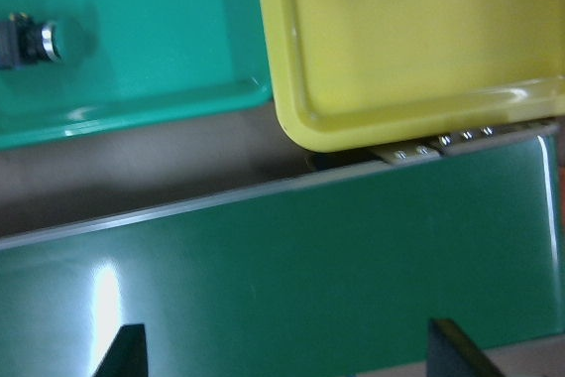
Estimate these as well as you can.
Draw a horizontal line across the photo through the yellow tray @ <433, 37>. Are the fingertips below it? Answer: yes
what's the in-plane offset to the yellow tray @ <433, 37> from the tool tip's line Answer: 0.130 m right, 0.135 m up
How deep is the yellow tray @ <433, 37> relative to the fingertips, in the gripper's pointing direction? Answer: 0.214 m
